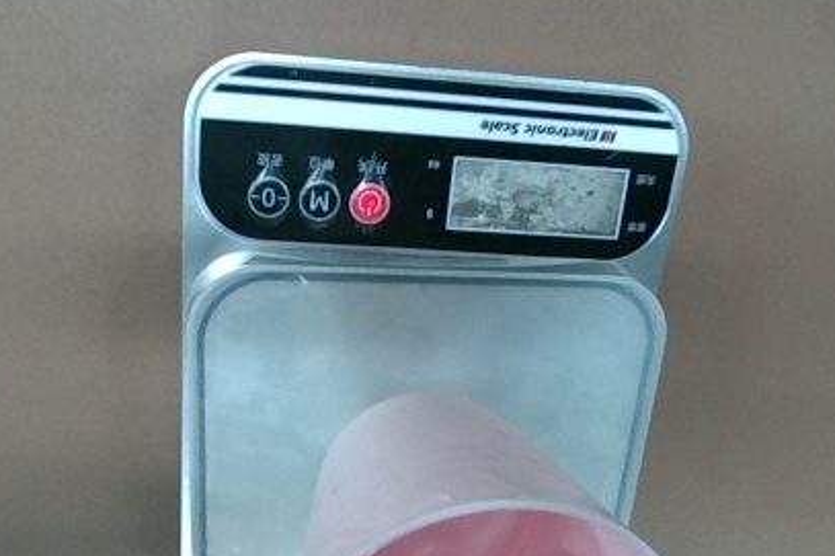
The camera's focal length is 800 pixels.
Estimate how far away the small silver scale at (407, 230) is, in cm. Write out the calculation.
Actual size ≈ 14.3 cm
Edges: (184, 360), (657, 367)
Size in pixels = √((657 − 184)² + (367 − 360)²) = 473 px
Depth = focal length × actual size ÷ size in pixels = 800 × 14.3 ÷ 473 = 24.2 cm
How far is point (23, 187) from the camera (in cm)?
23.5
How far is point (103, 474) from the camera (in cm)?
27.1
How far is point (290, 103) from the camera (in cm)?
21.7
